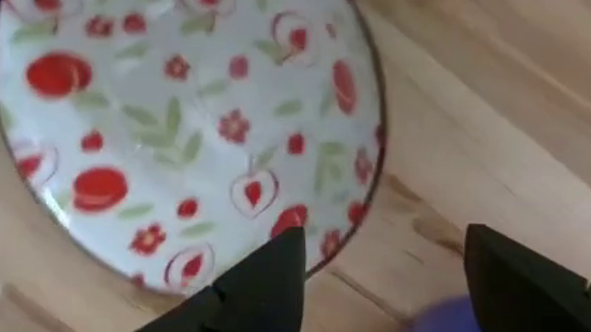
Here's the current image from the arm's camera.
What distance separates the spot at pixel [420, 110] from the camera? Looks like 0.173 m.
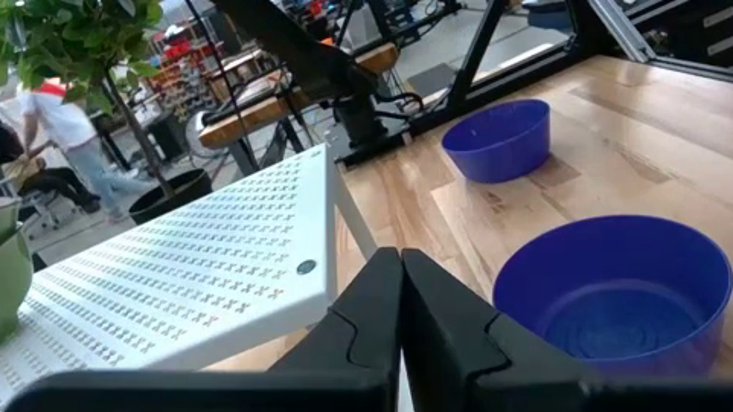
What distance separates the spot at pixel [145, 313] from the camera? Looks like 0.257 m.
